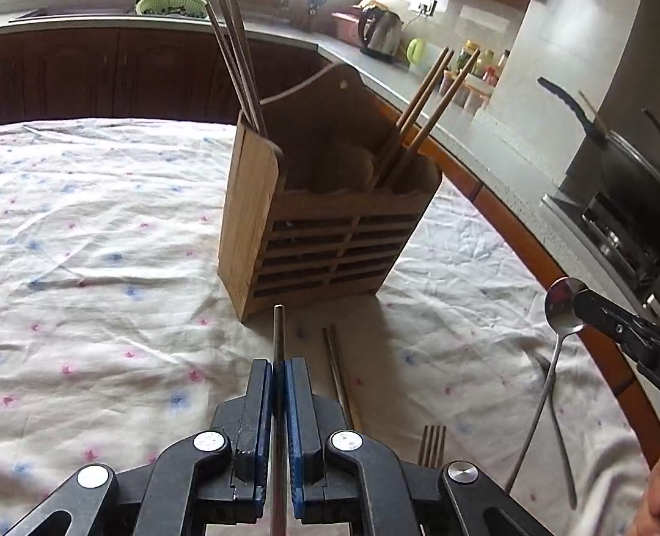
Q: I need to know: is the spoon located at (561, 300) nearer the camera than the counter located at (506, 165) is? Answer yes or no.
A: Yes
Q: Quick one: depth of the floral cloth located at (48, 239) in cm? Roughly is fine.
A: 26
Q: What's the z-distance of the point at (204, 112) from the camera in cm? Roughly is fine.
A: 126
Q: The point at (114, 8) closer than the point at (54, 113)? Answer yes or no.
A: No
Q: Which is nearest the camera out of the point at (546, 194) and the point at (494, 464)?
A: point at (494, 464)
